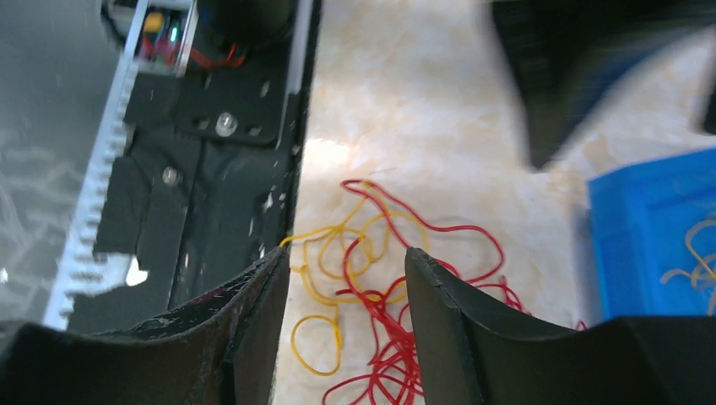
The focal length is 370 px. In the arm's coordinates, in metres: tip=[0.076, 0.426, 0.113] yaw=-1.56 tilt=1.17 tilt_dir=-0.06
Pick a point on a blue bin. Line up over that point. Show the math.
Blue bin: pixel (635, 187)
Spot straight below the gripper: (325, 279)
Error right in the picture ≈ 0.192 m
Error up in the picture ≈ 0.056 m
Picture right, in the arm's axes = (cos(yaw), sin(yaw)) = (cos(-1.56), sin(-1.56)) = (0.011, -1.000)
Picture up, in the arm's axes = (-sin(yaw), cos(yaw)) = (1.000, 0.011)
Move = error right × picture right + error up × picture up = 0.192 × (0.011, -1.000) + 0.056 × (1.000, 0.011) = (0.058, -0.191) m
Goal = tip + move = (0.076, 0.426) + (0.058, -0.191) = (0.134, 0.235) m
Length of the move = √(0.058² + (-0.191)²) = 0.200 m
Lined up already (within 0.02 m)? 0.200 ≥ 0.02, so no
